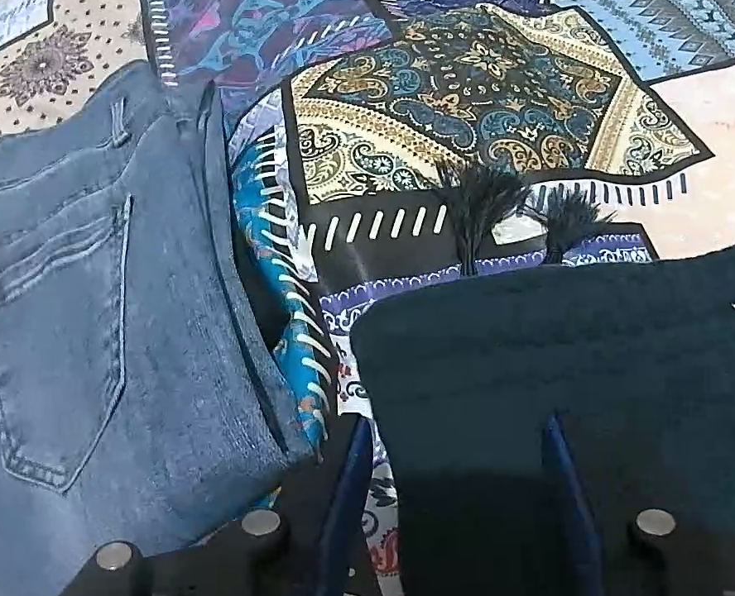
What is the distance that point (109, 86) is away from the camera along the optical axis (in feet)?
0.974

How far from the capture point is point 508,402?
0.121 metres

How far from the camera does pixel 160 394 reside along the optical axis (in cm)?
16.2

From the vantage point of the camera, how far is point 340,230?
0.219m

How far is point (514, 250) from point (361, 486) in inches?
6.03

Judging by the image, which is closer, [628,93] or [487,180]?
[487,180]

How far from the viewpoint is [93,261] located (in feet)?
0.735

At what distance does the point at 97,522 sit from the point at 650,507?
181 mm

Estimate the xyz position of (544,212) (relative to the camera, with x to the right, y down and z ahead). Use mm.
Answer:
(82, -41, 227)

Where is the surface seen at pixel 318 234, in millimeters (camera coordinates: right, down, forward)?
(-22, -27, 219)

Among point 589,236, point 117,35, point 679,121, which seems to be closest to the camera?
point 589,236

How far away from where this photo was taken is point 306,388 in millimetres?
173

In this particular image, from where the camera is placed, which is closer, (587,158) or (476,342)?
(476,342)

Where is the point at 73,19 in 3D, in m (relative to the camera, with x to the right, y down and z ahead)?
(-0.305, -0.268, 0.387)

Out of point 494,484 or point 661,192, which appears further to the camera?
point 661,192

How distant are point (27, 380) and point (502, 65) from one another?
0.308 metres

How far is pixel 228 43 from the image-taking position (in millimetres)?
382

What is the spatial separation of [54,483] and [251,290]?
124 millimetres

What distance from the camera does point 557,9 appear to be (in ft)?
1.121

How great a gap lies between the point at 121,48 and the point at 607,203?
427 mm

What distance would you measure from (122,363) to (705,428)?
0.202 meters

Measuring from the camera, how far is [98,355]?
0.633 feet

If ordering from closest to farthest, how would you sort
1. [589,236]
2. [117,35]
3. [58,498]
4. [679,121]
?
[58,498] → [589,236] → [679,121] → [117,35]
